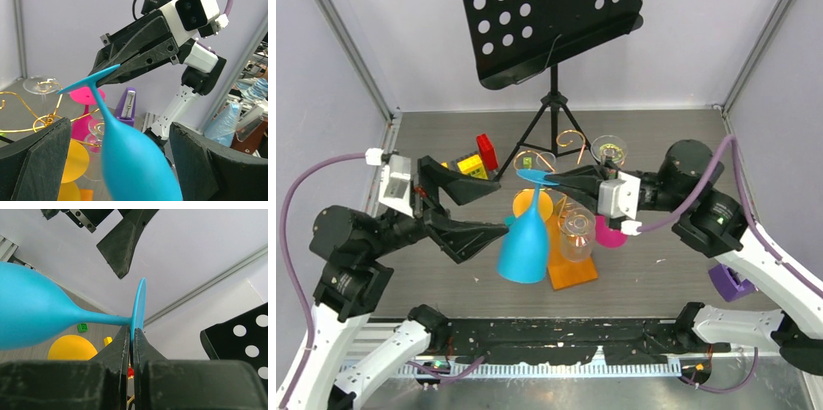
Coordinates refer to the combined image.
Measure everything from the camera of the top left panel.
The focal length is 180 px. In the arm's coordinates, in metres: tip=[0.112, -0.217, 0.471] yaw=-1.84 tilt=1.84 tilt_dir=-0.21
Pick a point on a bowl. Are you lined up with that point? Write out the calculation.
Bowl: pixel (135, 163)
Spot straight below the gripper: (105, 176)
Offset right in the picture ~ 0.025 m
Offset up in the picture ~ 0.002 m
Picture right, in the arm's axes = (cos(yaw), sin(yaw)) = (cos(-1.84), sin(-1.84)) = (-0.266, -0.964)
Picture up, in the arm's axes = (-sin(yaw), cos(yaw)) = (0.964, -0.266)
Move = offset right * picture right + offset up * picture up = 0.025 * (-0.266, -0.964) + 0.002 * (0.964, -0.266) = (-0.005, -0.025) m
Target = tip + move = (0.112, -0.217) + (-0.005, -0.025) = (0.107, -0.242) m
Distance to move = sqrt((-0.005)**2 + (-0.025)**2) = 0.025 m
Lined up (within 0.02 m)? 0.025 >= 0.02, so no
